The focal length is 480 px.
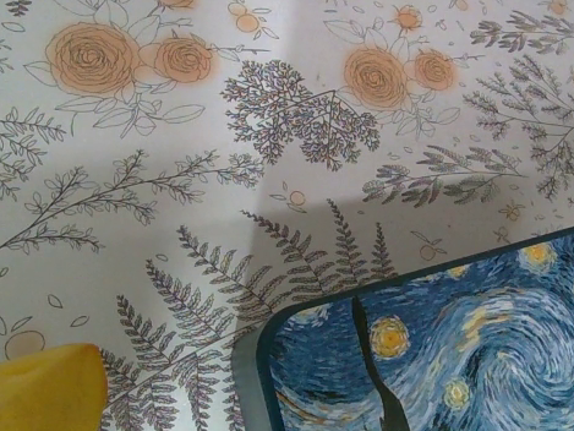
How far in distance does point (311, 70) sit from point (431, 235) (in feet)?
0.364

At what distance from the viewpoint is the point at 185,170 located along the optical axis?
225 mm

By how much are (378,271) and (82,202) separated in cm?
13.8

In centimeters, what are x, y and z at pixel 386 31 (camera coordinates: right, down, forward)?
(6.0, -11.2, 28.1)

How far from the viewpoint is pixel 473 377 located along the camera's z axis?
147mm

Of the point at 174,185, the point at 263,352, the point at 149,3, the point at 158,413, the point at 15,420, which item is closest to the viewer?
the point at 15,420

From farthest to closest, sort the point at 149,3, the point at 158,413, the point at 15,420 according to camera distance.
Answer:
1. the point at 149,3
2. the point at 158,413
3. the point at 15,420

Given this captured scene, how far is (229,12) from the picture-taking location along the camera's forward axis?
256mm

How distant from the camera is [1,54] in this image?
0.220 m

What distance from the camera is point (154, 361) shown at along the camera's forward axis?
0.652 feet

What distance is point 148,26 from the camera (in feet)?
0.793

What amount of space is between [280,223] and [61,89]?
4.57 inches

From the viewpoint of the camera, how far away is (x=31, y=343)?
0.191 metres

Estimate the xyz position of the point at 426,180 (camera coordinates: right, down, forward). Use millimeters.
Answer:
(77, -19, 256)

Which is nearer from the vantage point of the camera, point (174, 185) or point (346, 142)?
point (174, 185)

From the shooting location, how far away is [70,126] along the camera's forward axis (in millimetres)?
218

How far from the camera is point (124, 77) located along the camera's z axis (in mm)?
231

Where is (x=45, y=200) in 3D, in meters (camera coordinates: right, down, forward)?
(-0.099, -0.007, 0.207)

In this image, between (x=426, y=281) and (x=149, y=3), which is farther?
(x=149, y=3)

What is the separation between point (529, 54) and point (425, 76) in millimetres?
92

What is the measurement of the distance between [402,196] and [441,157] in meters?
0.038
